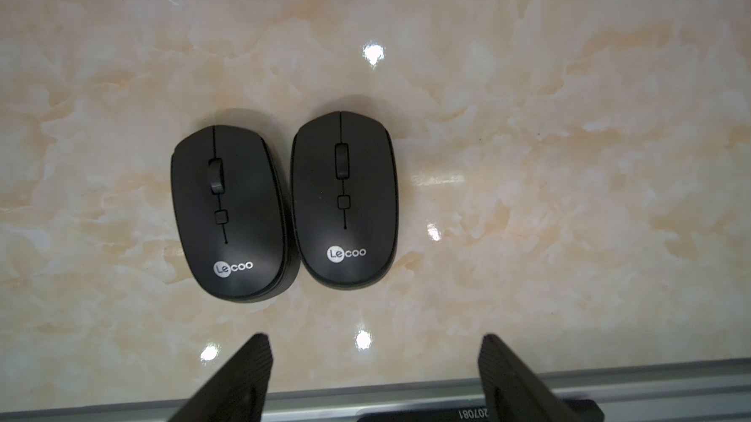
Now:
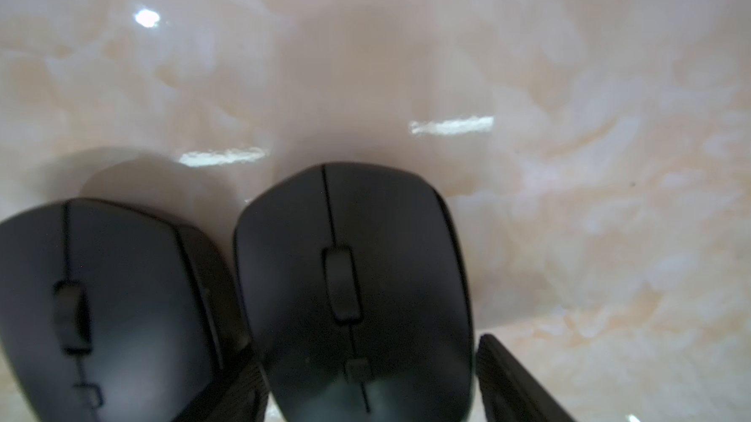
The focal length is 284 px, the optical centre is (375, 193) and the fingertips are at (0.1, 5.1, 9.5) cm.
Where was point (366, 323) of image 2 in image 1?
[350, 180]
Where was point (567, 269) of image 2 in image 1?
[457, 186]
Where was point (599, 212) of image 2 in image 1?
[466, 153]
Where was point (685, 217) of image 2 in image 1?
[508, 160]
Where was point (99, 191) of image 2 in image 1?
[227, 122]
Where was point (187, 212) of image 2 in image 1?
[266, 136]
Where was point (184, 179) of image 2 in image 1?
[269, 119]
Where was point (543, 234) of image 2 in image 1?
[441, 164]
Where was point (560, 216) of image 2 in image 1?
[448, 154]
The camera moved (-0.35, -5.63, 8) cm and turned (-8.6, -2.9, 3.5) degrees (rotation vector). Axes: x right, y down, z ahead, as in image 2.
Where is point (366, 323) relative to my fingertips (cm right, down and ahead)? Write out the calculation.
In image 1: (350, 180)
Lens distortion: small
With the camera's turn undone = (350, 180) rotated by (8.6, 2.9, -3.5) degrees = (362, 138)
Shift in y = 138 - 323 = -185 px
Pixels from centre = 138 - 193 = -55 px
Depth = (focal length * move down - pixels from centre * move ahead) / shift = (284 * (-5.63) - (-55) * 8) / (-185) = (-1598.92 - (-440)) / (-185) = -1158.92 / (-185) = 6.3 cm
Right of the camera ~ -0.2 cm
Down from the camera ~ 2.7 cm
From the fingertips = (right, down, depth) - fingertips = (-0.2, 2.7, 6.3) - (0.1, 5.1, 9.5) = (-0.3, -2.4, -3.2) cm
Between the fingers? no
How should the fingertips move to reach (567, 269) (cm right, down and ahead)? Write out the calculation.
In image 1: (457, 186)
Lens distortion: small
With the camera's turn undone = (457, 186) rotated by (8.6, 2.9, -3.5) degrees = (472, 137)
Shift in y = 137 - 269 = -132 px
Pixels from centre = 137 - 193 = -56 px
Depth = (focal length * move down - pixels from centre * move ahead) / shift = (284 * (-5.63) - (-56) * 8) / (-132) = (-1598.92 - (-448)) / (-132) = -1150.92 / (-132) = 8.7 cm
Right of the camera = (x - centre x) * depth / focal length = (567 - 375) * 8.7 / 284 = 5.9 cm
Down from the camera = (y - centre y) * depth / focal length = (269 - 193) * 8.7 / 284 = 2.3 cm
From the fingertips = (right, down, depth) - fingertips = (5.9, 2.3, 8.7) - (0.1, 5.1, 9.5) = (5.8, -2.8, -0.8) cm
Between the fingers? no
